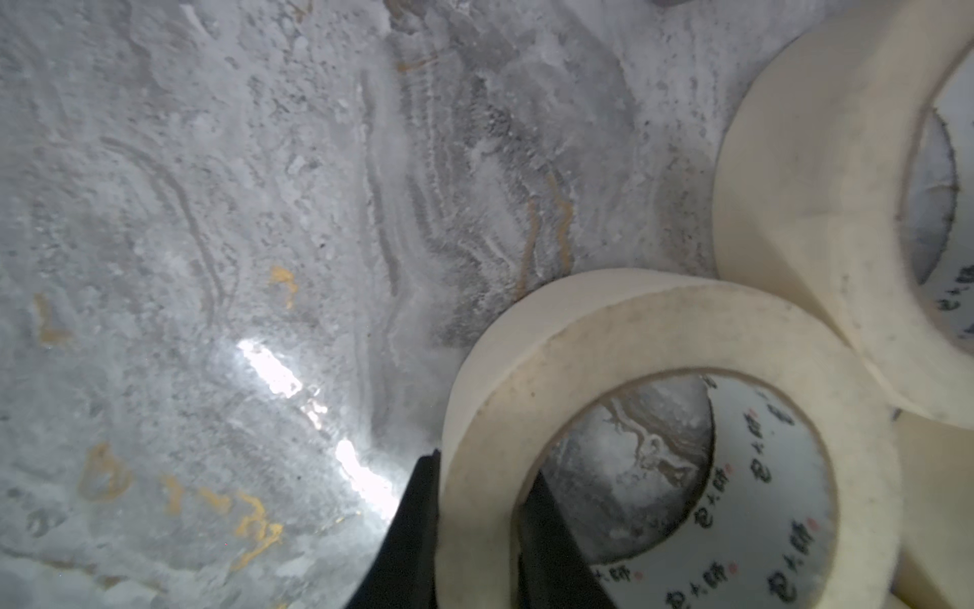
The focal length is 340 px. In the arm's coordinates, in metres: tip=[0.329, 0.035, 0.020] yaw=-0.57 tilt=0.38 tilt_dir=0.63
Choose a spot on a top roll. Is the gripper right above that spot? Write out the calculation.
Top roll: pixel (816, 155)
Spot straight below the gripper: (480, 479)
Error right in the image ≈ 0.079 m
Error up in the image ≈ 0.079 m
Image right, in the arm's axes = (cos(yaw), sin(yaw)) = (cos(-0.57), sin(-0.57)) = (0.842, -0.540)
Image up, in the arm's axes = (-sin(yaw), cos(yaw)) = (0.540, 0.842)
Move = error right * image right + error up * image up = 0.079 * (0.842, -0.540) + 0.079 * (0.540, 0.842) = (0.109, 0.024) m
Goal = tip + move = (0.329, 0.035) + (0.109, 0.024) = (0.438, 0.059) m
Distance to move = sqrt(0.109^2 + 0.024^2) = 0.112 m
Lined up (within 0.02 m)? 0.112 >= 0.02, so no
